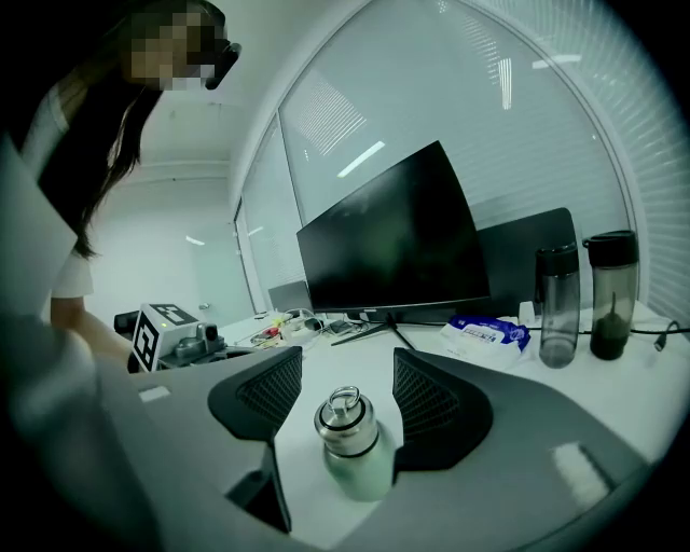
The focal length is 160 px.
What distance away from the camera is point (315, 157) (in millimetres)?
752

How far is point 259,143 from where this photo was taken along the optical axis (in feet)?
3.974

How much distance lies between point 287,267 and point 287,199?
49.4 cm

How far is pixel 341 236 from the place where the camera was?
50.9cm

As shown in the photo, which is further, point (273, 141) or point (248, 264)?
point (248, 264)

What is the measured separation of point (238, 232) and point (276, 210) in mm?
1720

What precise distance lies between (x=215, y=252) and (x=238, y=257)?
40.2 cm

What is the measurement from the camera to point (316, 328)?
2.096 feet

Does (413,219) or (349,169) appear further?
(349,169)

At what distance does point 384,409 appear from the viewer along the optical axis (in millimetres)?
222

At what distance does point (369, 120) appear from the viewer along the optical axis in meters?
0.499

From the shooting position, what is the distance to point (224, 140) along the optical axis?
181.4 cm

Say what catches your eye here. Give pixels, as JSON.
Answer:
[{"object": "small pale green bottle", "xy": [364, 465]}, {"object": "silver lid", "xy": [345, 421]}]

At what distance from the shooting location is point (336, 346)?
0.515m

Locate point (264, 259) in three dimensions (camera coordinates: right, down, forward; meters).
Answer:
(-0.805, -0.099, 1.525)

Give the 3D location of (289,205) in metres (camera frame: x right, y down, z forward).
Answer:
(-0.373, -0.428, 1.015)

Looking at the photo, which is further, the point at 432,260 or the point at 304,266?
the point at 304,266

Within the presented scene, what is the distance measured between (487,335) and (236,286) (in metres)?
2.998
